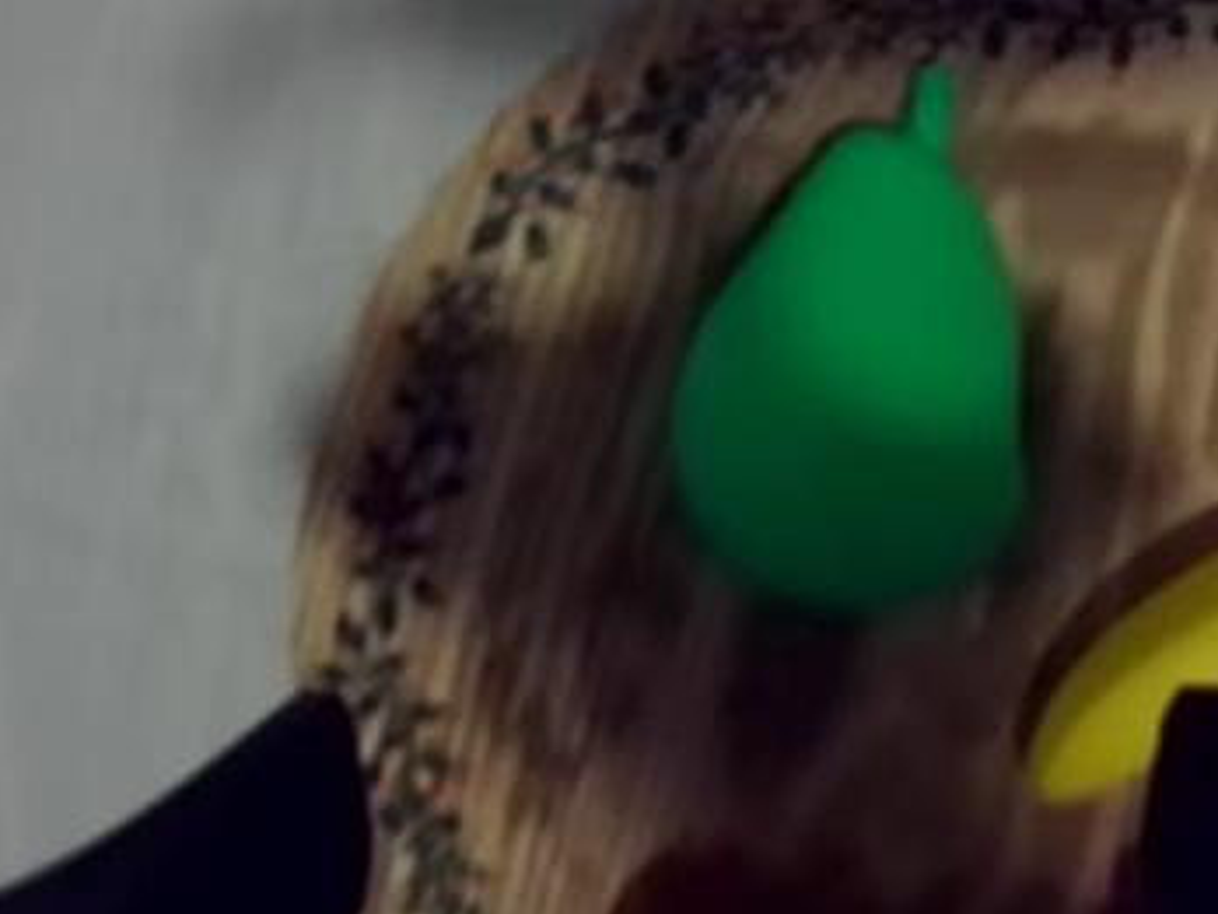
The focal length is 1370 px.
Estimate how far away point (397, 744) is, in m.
0.271
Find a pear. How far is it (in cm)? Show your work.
Pixel: (848, 400)
Endpoints: (840, 133), (852, 613)
Apparent size = sqrt((852 - 840)^2 + (613 - 133)^2) = 480 px
Physical size ≈ 8.2 cm
Distance from the camera = focal length * physical size / apparent size = 1370 * 8.2 / 480 = 23.4 cm
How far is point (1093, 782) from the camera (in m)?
0.246
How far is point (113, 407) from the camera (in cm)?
27.6
